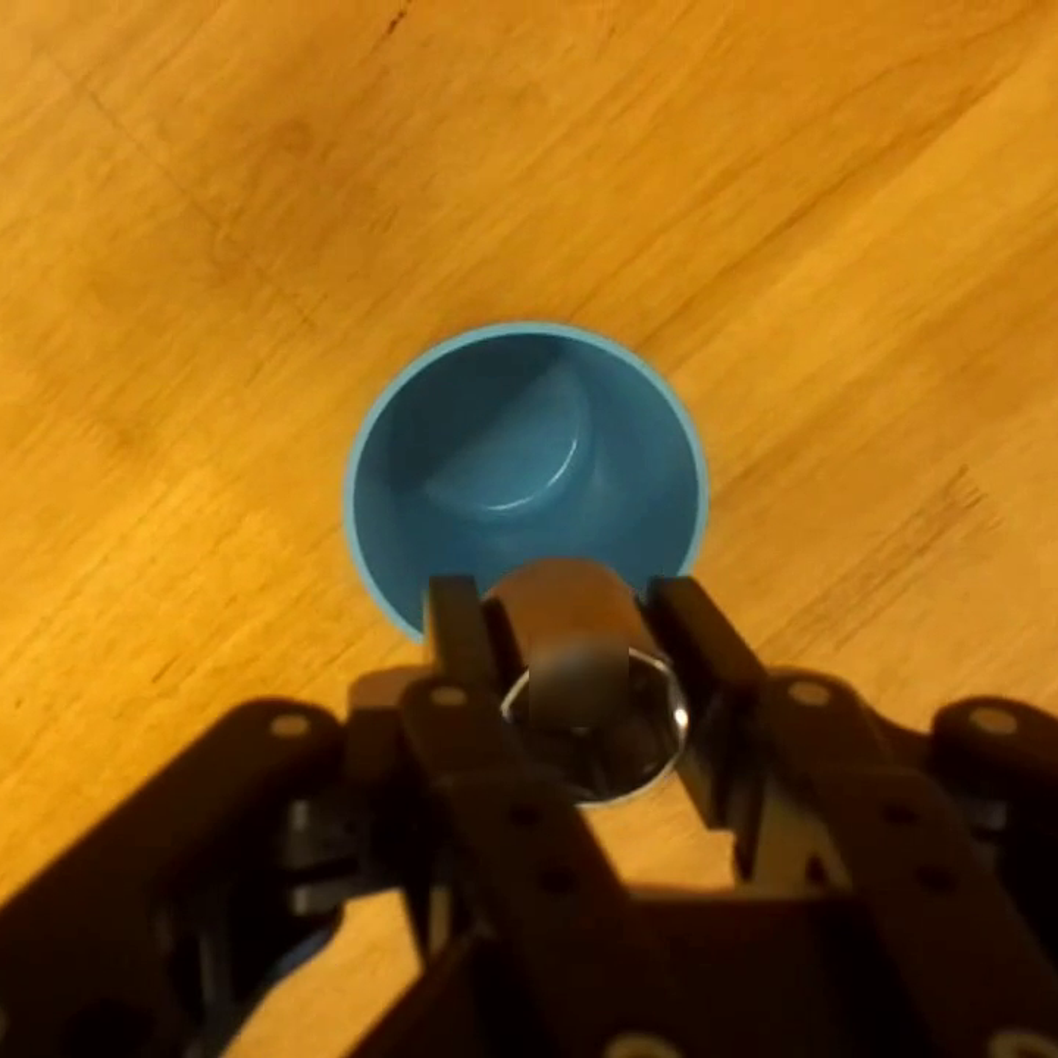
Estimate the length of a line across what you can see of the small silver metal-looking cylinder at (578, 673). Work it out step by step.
True span ≈ 3.8 cm
Edges: (523, 565), (638, 790)
Apparent span = sqrt((638 - 523)^2 + (790 - 565)^2) = 253 px
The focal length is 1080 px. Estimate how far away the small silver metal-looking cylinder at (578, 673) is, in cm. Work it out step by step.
Depth = focal length * true span / apparent span = 1080 * 3.8 / 253 = 16.2 cm
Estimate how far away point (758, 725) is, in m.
0.131
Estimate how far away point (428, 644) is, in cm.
14.9
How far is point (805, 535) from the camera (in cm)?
32.0
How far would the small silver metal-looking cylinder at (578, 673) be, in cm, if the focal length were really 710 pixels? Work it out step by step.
Depth = focal length * true span / apparent span = 710 * 3.8 / 253 = 10.7 cm
